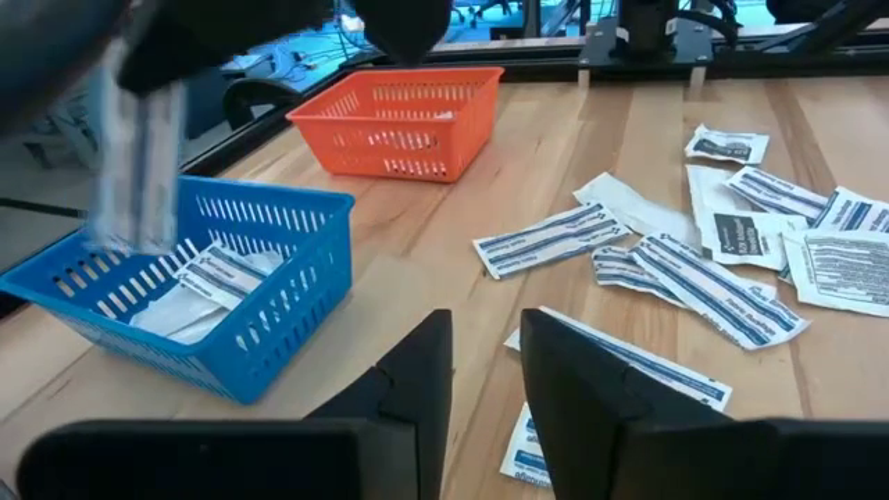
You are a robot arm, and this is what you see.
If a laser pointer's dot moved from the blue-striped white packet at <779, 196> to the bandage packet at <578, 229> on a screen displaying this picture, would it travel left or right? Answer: Left
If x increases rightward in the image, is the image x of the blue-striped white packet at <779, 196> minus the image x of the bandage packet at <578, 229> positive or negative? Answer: Positive
